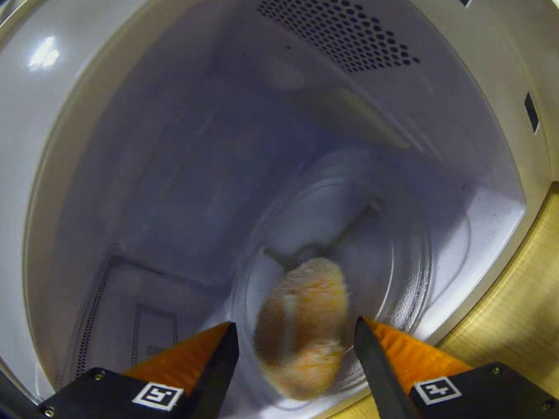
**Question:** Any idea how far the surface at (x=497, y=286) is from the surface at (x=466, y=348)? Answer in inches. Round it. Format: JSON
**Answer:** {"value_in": 2}

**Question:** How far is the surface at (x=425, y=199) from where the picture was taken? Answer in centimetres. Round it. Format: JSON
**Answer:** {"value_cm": 16}

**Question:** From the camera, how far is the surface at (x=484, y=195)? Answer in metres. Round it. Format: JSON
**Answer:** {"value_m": 0.12}

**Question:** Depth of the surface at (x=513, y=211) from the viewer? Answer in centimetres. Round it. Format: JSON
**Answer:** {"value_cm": 10}

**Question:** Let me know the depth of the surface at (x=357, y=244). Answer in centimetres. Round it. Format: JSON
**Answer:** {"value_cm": 20}

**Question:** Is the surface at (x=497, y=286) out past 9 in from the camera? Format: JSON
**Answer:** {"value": false}

